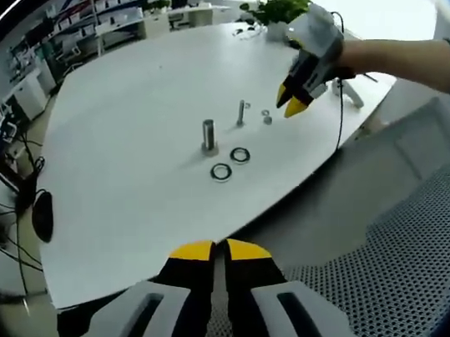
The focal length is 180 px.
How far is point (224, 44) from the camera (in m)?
0.702
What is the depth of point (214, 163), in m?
0.311
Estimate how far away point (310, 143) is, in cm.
33.4
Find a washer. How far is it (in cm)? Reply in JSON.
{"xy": [220, 179], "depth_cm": 29.1}
